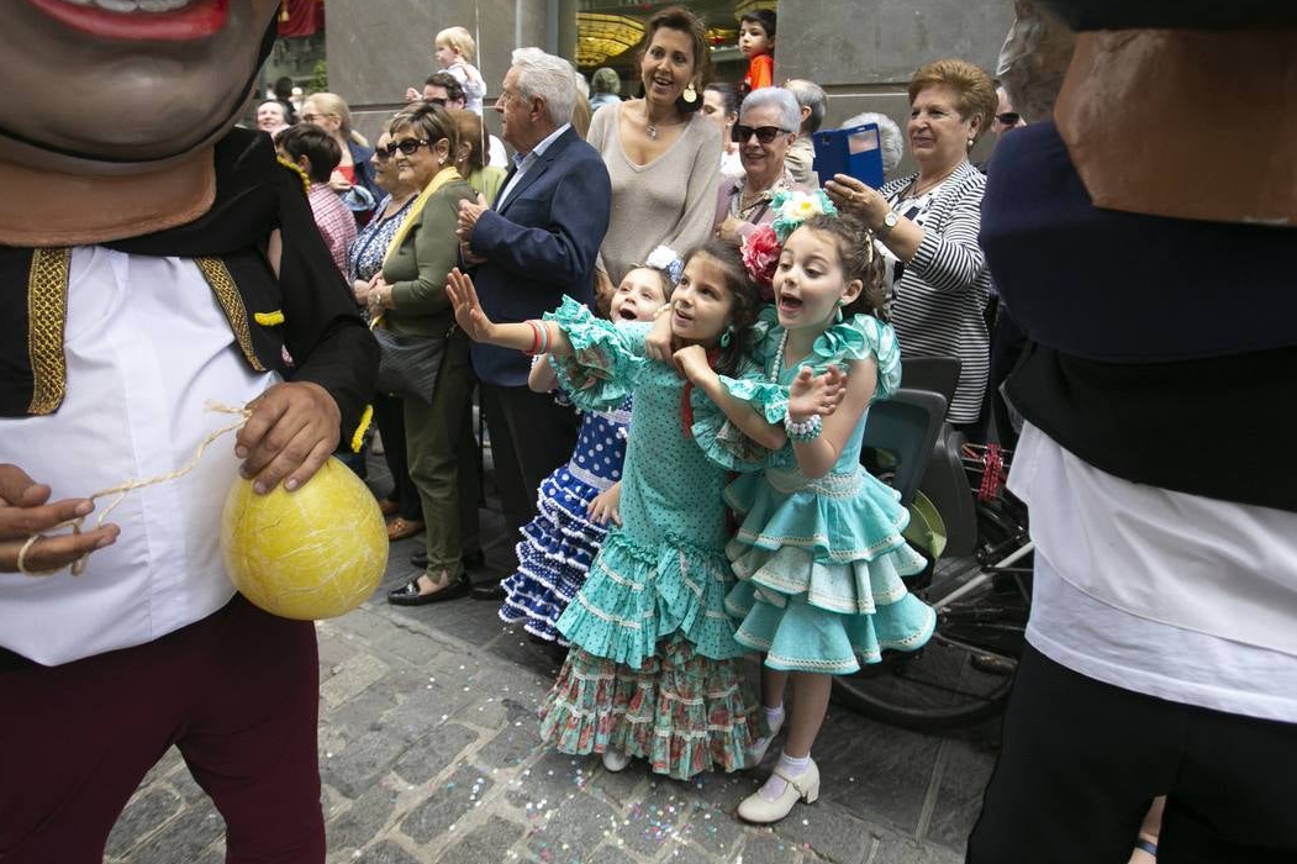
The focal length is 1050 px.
What's the minimum gripper opening that fits around the yellow ball on string seen at column 305, row 544 (metres)?
0.17 m.

what depth is the woman holding phone at
Report lengths in metres.
2.08 m.

Let me check the distance from the woman holding phone seen at column 938, row 230 to the balloon string seen at column 175, row 474. Report lengths in metres.
1.51 m.

How far off is the yellow scarf seen at column 415, row 216 from the yellow ball on string seen at column 305, row 544 (metres)?
1.38 m.

What's the depth to the yellow scarf (metres)?
2.36 m.

